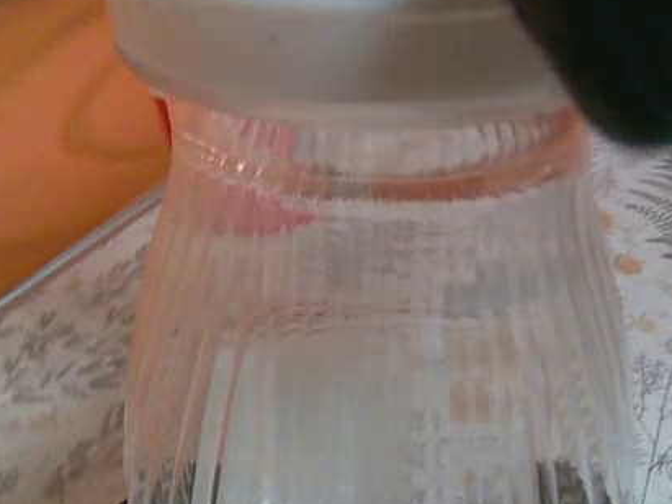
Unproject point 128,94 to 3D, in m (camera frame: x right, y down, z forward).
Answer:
(-0.181, -0.137, 0.567)

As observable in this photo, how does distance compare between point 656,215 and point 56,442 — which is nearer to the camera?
point 56,442

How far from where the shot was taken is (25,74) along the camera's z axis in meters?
0.486

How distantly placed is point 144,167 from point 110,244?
0.376 ft

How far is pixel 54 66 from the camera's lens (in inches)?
19.82

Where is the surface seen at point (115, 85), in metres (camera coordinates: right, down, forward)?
(-0.188, -0.141, 0.554)

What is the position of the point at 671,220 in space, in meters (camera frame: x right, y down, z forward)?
(0.236, -0.022, 0.441)

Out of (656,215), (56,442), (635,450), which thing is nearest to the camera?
(635,450)

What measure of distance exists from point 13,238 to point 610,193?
459mm

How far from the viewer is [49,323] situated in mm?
436

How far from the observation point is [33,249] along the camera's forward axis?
1.692 ft

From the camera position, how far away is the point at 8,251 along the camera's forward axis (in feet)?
1.638

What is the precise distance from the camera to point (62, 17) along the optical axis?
502 mm

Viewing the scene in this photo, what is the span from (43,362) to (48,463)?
85 millimetres

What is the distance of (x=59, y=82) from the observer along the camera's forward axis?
0.510m

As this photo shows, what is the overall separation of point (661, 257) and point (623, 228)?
0.038m

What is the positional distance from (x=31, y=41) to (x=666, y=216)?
1.576 ft

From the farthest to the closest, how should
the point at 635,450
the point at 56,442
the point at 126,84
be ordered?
the point at 126,84 > the point at 56,442 > the point at 635,450

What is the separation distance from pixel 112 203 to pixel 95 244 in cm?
7.0

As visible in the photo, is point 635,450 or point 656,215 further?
point 656,215

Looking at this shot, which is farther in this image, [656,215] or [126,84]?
[126,84]

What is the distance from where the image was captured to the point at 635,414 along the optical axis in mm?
312

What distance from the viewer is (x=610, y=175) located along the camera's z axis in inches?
19.57
